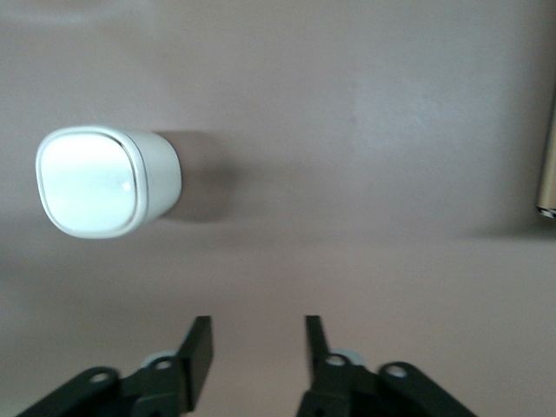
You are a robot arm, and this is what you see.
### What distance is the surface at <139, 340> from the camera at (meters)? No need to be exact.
0.59 meters

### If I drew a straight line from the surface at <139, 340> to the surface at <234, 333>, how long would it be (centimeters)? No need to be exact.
18 centimeters

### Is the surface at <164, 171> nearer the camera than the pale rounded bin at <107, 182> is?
No

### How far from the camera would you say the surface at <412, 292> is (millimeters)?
515 millimeters

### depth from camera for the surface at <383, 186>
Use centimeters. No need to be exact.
48 centimeters

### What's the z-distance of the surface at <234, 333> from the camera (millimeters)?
563 millimeters

